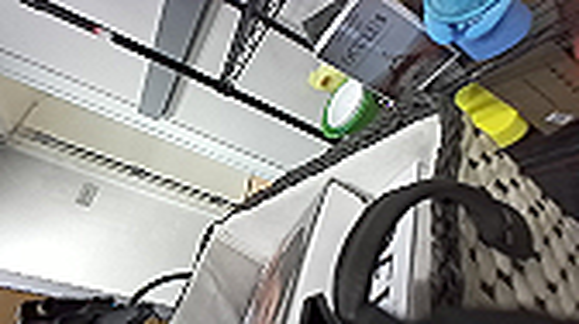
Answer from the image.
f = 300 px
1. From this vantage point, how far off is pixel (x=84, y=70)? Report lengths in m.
1.46 m.
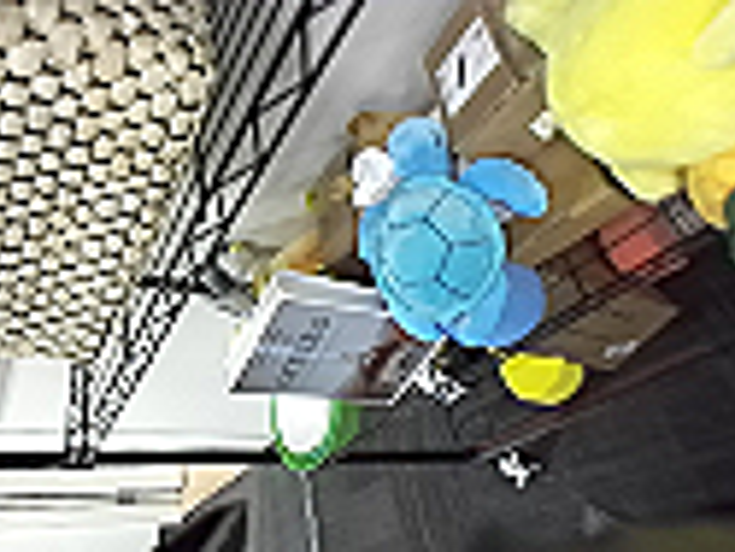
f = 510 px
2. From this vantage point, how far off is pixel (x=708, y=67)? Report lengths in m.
0.33 m.
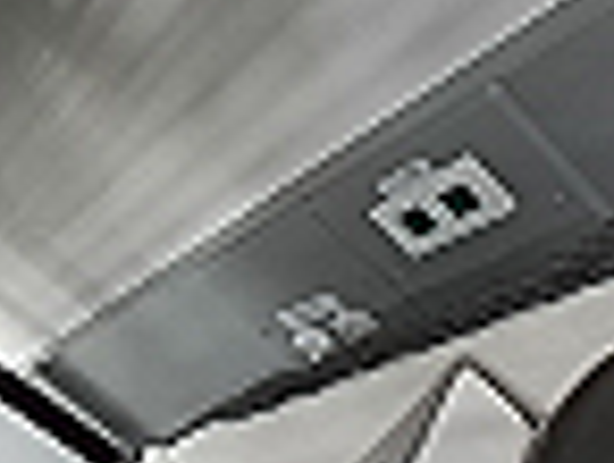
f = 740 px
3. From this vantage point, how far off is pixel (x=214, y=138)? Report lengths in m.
0.44 m.
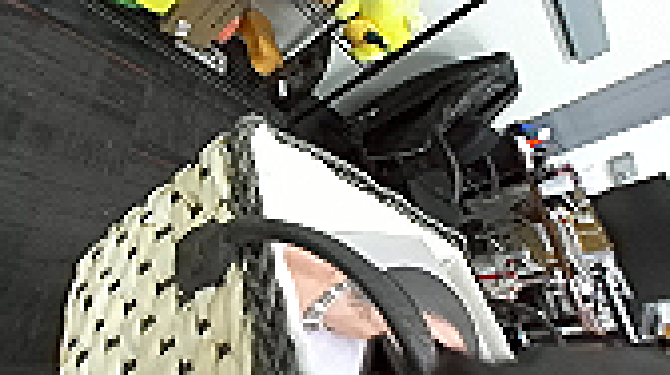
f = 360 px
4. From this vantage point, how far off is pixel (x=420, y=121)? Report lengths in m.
1.33 m.
